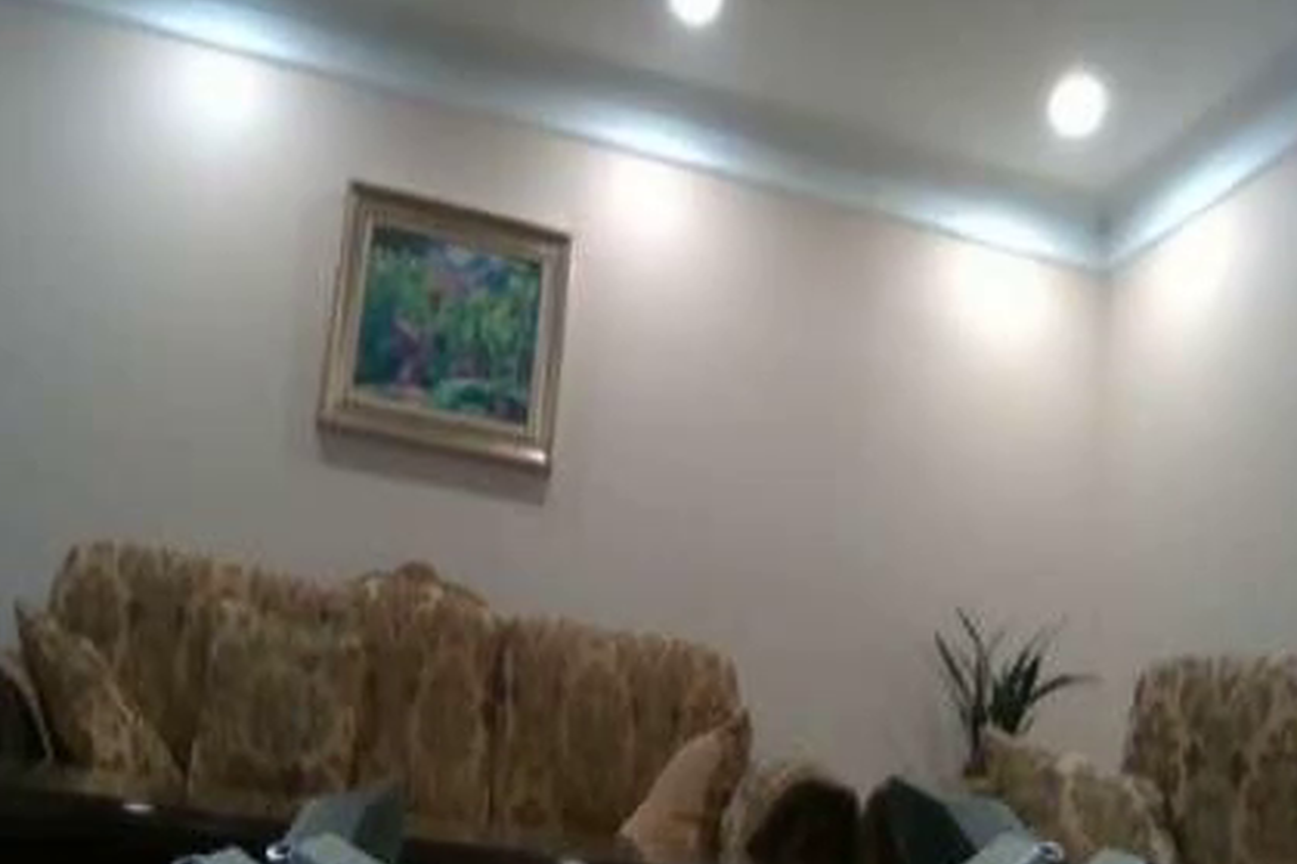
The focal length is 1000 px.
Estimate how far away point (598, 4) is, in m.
3.348
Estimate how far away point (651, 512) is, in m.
3.429
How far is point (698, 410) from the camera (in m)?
3.520
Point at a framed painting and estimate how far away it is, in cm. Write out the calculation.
Pixel: (444, 323)
Endpoints: (332, 304), (560, 350)
Apparent size = sqrt((560 - 332)**2 + (350 - 304)**2) = 233 px
True size ~ 76.7 cm
Depth = focal length * true size / apparent size = 1000 * 76.7 / 233 = 329.2 cm
